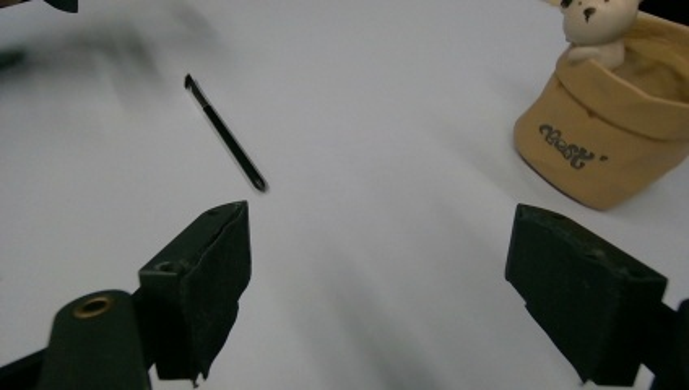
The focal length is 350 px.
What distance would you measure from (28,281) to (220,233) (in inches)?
8.21

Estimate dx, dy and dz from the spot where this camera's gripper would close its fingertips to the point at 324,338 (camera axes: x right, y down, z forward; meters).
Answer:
(-0.018, 0.064, 0.060)

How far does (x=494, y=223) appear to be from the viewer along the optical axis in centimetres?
20.2

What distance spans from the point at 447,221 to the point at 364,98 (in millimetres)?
126

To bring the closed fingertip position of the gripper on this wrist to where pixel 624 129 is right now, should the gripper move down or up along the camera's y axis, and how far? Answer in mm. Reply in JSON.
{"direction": "up", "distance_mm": 37}

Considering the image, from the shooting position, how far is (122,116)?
295 millimetres

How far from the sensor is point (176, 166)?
0.253 metres

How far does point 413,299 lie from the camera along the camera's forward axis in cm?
18.0

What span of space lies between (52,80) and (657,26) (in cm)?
47.1

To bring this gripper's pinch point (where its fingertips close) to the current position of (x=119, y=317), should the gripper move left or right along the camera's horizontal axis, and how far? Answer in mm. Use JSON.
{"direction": "left", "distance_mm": 46}

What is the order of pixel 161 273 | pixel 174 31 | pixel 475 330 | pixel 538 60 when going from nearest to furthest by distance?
pixel 161 273
pixel 475 330
pixel 538 60
pixel 174 31

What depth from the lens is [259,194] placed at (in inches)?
9.10

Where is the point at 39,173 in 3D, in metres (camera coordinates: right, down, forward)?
(-0.228, -0.016, 0.263)

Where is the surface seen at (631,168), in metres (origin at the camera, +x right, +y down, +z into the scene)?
(0.144, -0.013, 0.175)

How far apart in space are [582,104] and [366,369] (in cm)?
16.7

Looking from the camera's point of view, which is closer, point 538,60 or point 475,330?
point 475,330

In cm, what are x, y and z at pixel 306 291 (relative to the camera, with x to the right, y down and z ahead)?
(-2.0, 5.2, 18.8)

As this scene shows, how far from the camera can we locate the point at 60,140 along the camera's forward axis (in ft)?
0.931

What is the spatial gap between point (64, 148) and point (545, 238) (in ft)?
1.099

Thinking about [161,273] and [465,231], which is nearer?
[161,273]

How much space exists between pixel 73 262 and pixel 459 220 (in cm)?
23.3

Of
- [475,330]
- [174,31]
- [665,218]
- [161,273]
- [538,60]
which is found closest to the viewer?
[161,273]

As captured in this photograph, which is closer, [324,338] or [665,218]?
[324,338]

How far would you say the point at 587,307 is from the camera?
0.232 ft

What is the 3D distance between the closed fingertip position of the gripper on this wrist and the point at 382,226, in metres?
0.097

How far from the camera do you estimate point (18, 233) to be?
0.230 metres

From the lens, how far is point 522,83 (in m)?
0.275
